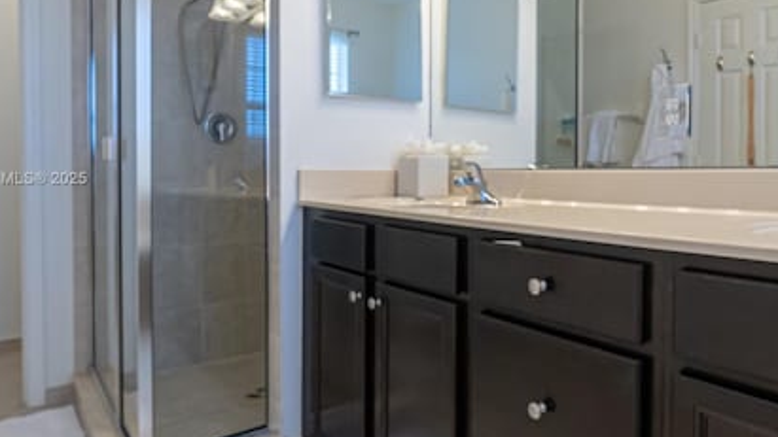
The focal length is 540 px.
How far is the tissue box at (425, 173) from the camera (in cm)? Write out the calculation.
Edges: (395, 175), (449, 175)
Real size ≈ 18.7 cm
Apparent size = 449 - 395 = 54 px
Distance = focal length · real size / apparent size = 540 · 18.7 / 54 = 187.0 cm
